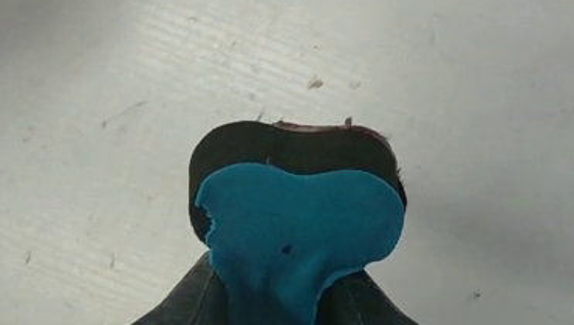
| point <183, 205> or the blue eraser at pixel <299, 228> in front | The blue eraser at pixel <299, 228> |
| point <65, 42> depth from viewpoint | 11.3 inches |
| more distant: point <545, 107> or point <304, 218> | Point <545, 107> |
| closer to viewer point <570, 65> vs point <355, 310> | Point <355, 310> |
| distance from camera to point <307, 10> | 10.8 inches |
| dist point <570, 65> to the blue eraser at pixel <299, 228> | 7.4 inches |
